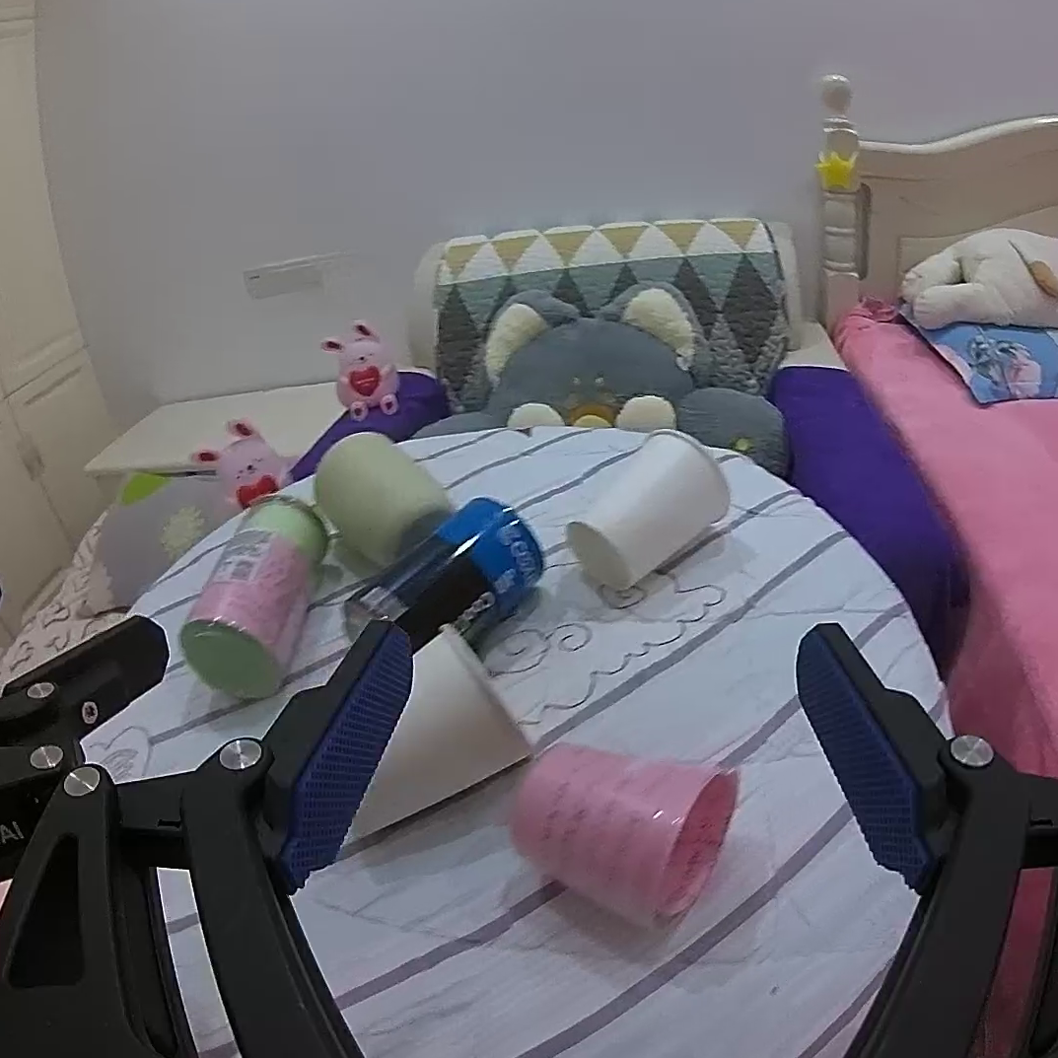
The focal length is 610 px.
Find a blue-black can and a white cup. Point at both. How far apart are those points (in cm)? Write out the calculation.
Blue-black can: at (472, 574), depth ≈ 30.6 cm
White cup: at (670, 494), depth ≈ 34.7 cm
Offset in the image plane ≈ 11.2 cm
Depth offset = 34.7 - 30.6 = 4.1 cm
Distance = √(offset in the image plane² + depth offset²) = √(11.2² + 4.1²) = 11.9 cm
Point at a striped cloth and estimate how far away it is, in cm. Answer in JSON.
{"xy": [461, 965], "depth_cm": 16.9}
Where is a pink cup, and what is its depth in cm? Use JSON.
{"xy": [631, 832], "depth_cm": 17.1}
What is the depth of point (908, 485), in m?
0.650
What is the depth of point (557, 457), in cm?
49.5
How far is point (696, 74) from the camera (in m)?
0.961
